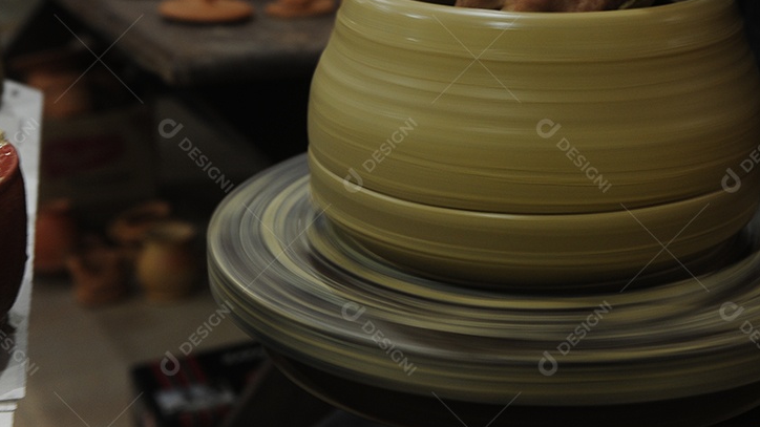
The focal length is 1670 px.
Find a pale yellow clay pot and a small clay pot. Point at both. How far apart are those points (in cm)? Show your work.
Pale yellow clay pot: pixel (535, 128), depth: about 77.2 cm
Small clay pot: pixel (169, 261), depth: about 181.8 cm
Gap in the image plane: about 40.8 cm
Depth gap = 181.8 - 77.2 = 104.6 cm
Straight-line distance = sqrt(gap in the image plane^2 + depth gap^2) = sqrt(40.8^2 + 104.6^2) = 112.3 cm
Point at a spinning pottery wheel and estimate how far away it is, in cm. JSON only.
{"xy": [531, 223], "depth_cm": 77.8}
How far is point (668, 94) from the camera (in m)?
0.79
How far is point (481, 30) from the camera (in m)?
0.78
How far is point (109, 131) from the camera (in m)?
2.01
